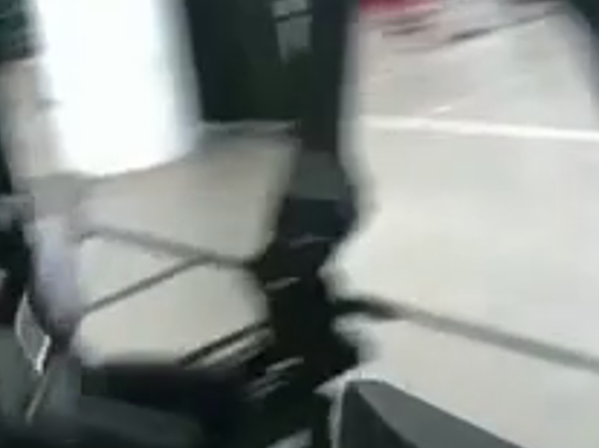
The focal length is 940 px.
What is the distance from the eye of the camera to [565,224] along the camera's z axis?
3362 millimetres

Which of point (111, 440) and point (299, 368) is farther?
point (299, 368)

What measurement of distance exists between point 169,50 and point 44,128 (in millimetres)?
746

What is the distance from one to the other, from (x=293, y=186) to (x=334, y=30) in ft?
0.371

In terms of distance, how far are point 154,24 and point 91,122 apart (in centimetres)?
58.0

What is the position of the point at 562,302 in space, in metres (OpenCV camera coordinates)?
(0.706, 0.220, 2.818)

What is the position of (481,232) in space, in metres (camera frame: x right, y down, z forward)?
(0.588, 0.032, 3.370)

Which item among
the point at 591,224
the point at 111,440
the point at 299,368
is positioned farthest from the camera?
the point at 591,224

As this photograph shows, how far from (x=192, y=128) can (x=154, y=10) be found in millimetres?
661

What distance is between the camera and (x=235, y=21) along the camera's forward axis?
4.787 m

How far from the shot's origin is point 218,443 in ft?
0.720

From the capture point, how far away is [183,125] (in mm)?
4915

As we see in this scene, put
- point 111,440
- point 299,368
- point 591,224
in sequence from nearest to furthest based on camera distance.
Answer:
1. point 111,440
2. point 299,368
3. point 591,224

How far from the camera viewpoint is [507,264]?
122.27 inches

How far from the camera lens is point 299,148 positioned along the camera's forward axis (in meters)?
0.706

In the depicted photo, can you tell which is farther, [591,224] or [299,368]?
[591,224]

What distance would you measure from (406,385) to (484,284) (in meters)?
0.631

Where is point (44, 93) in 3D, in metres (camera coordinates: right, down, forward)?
(-1.295, -0.668, 4.659)

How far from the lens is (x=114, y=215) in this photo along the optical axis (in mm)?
4063

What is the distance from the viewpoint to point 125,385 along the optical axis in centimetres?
20.7

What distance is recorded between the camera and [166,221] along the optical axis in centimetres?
393.0

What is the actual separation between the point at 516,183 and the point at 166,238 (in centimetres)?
134.0
